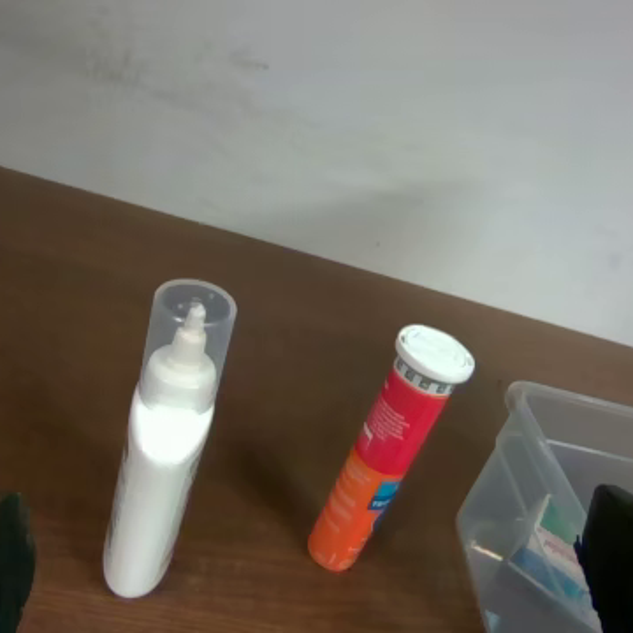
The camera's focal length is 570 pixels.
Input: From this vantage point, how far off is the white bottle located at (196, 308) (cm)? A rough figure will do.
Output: 20cm.
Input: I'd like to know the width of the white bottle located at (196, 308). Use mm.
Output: 26mm.
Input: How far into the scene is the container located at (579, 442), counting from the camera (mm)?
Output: 327mm.
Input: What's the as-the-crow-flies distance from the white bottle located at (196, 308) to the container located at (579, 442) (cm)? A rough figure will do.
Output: 24cm.
